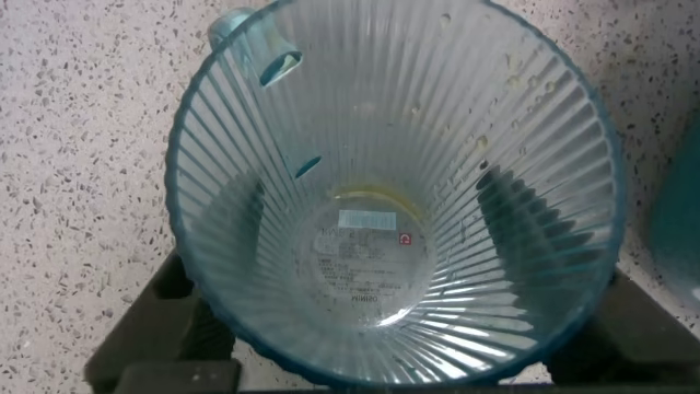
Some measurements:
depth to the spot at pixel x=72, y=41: 19.3 centimeters
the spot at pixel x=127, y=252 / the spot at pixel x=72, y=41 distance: 12.2 centimeters
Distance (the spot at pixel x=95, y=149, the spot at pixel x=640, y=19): 29.6 centimeters
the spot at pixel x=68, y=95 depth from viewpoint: 19.0 centimeters
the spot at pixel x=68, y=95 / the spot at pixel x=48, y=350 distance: 13.3 centimeters
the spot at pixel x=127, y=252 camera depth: 17.9 centimeters
